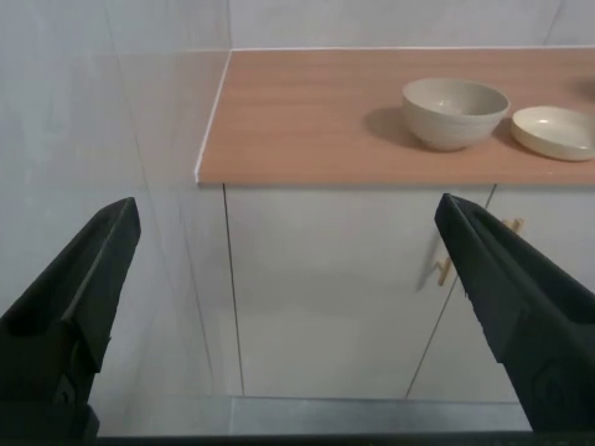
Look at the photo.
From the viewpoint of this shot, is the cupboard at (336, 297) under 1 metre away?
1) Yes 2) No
1) Yes
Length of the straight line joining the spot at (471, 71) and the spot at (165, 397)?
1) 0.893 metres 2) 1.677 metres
1) 0.893 metres
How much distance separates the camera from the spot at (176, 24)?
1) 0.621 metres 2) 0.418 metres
2) 0.418 metres
